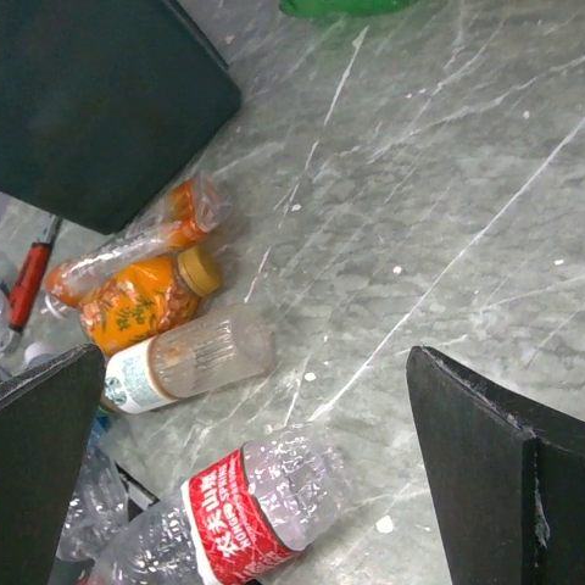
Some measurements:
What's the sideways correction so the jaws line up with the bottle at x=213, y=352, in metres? About 0.037 metres to the left.
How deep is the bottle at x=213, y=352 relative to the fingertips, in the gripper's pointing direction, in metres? It's 0.119 metres.
